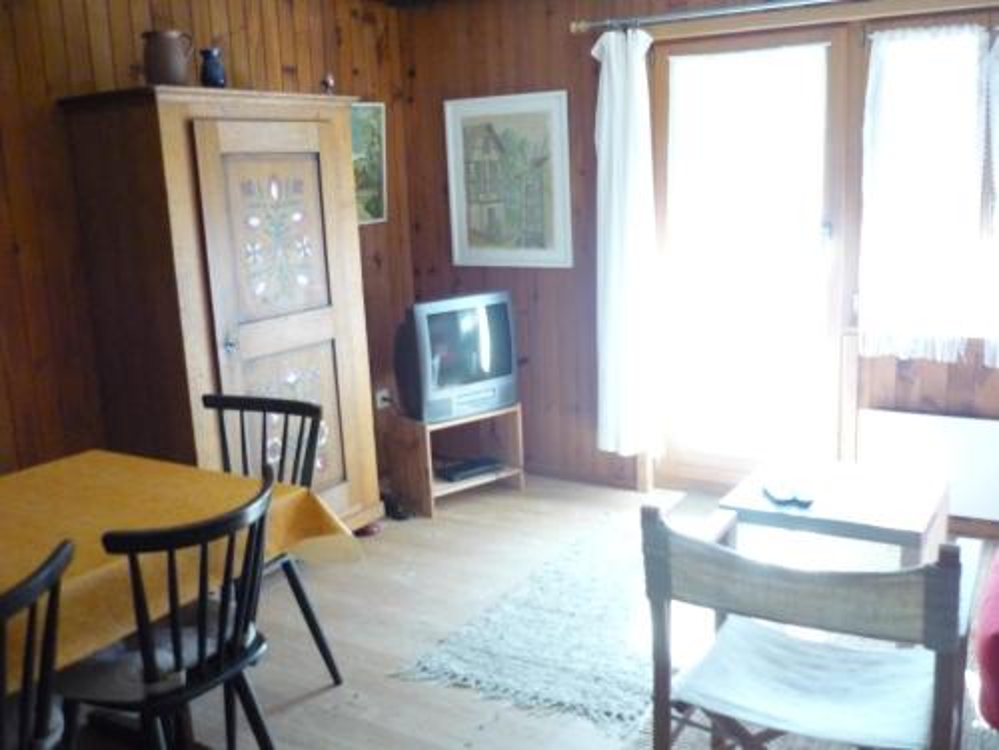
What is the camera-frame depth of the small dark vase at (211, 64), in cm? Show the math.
Opposite edges: (212, 46), (213, 87)
Actual span parallel to the image plane: about 14.3 cm
Span in the image = sqrt((213 - 212)^2 + (87 - 46)^2) = 41 px
Focal length: about 1000 px
Distance from the camera = focal length * actual span / span in the image = 1000 * 14.3 / 41 = 348.8 cm
